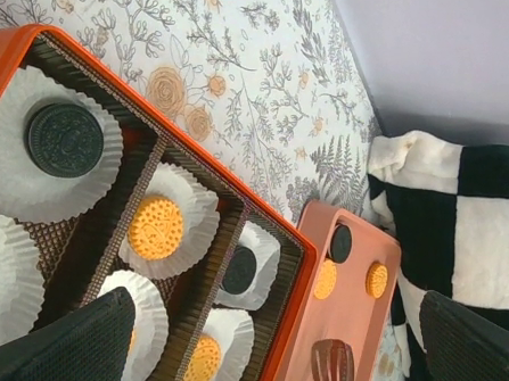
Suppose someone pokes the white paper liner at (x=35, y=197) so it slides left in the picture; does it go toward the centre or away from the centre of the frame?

away from the centre

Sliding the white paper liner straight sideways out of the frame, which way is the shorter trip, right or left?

left

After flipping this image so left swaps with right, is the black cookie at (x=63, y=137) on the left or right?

right

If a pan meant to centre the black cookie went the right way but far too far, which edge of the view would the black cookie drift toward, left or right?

right

